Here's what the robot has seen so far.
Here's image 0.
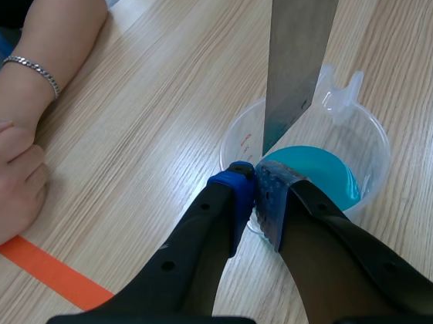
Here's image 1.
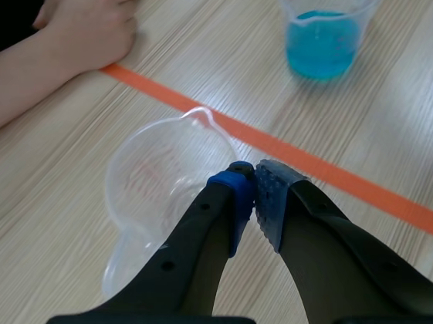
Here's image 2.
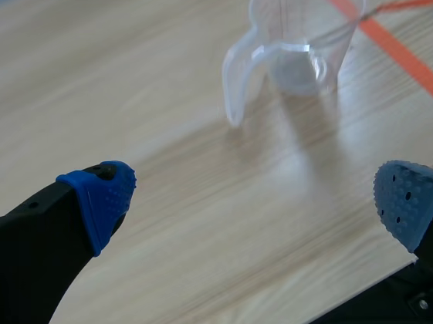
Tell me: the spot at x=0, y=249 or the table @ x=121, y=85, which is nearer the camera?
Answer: The spot at x=0, y=249.
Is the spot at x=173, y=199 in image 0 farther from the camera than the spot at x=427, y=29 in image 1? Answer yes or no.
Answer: No.
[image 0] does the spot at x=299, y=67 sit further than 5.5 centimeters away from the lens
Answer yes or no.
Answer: Yes.
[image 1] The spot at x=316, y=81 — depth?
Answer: About 32.5 centimeters.
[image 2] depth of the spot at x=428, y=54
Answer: About 29.5 centimeters.
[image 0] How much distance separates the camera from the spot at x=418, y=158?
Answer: About 24.0 centimeters.
